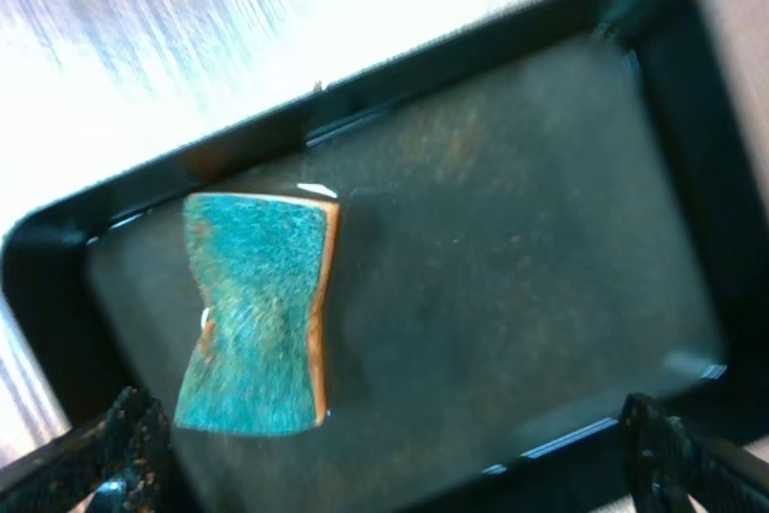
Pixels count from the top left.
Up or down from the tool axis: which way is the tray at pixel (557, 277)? Down
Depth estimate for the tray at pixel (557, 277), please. 21.3 centimeters
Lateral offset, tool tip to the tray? Right 7.7 centimeters
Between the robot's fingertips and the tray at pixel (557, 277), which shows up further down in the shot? The robot's fingertips
